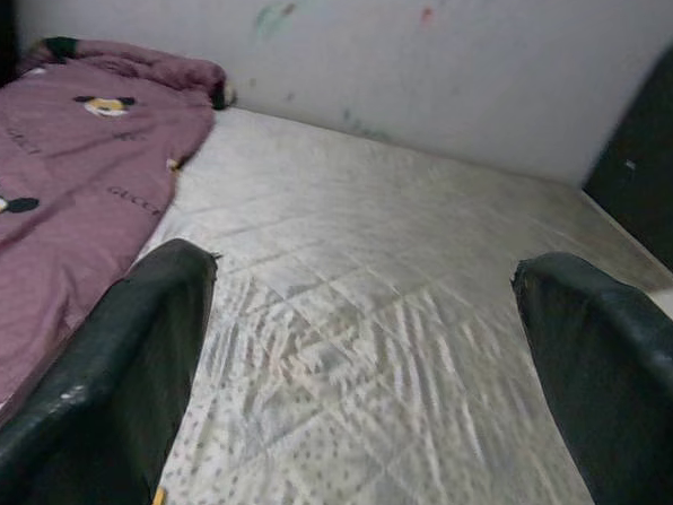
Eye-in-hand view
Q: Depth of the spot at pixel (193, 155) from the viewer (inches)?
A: Around 40.6 inches.
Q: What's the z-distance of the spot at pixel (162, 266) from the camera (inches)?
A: Around 3.2 inches.
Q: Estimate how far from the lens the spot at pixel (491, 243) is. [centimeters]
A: Around 105.2 centimeters.
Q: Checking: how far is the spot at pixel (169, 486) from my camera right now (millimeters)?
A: Around 446 millimeters.
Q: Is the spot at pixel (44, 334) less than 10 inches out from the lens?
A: No.
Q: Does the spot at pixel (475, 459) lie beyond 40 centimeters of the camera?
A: Yes.
